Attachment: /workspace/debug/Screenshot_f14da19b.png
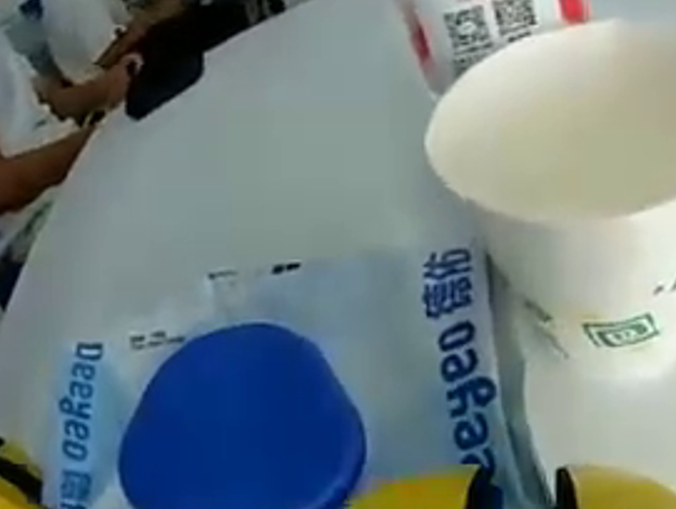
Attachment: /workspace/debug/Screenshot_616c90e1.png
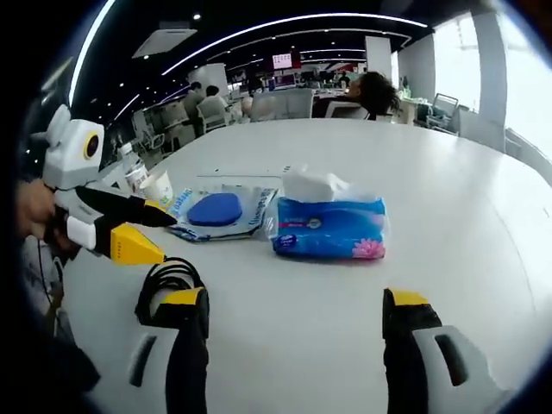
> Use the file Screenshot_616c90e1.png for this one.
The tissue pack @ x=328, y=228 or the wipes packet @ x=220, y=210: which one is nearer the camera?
The tissue pack
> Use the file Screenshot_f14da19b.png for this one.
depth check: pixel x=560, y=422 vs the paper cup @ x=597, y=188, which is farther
Pixel x=560, y=422
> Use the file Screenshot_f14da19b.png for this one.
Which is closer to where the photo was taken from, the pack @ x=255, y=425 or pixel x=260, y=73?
The pack @ x=255, y=425
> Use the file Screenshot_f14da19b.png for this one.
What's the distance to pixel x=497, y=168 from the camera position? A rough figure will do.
About 11 cm
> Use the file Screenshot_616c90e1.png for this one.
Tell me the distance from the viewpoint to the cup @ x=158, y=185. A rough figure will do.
About 29 cm
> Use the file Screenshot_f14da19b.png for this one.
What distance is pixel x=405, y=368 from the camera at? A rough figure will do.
About 16 cm
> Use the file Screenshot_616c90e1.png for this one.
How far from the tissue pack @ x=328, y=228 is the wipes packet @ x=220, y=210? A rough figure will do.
About 18 cm
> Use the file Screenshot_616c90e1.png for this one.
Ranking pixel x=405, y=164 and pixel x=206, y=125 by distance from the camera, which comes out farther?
Pixel x=206, y=125
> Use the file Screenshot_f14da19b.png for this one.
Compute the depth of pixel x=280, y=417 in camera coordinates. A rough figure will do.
About 17 cm
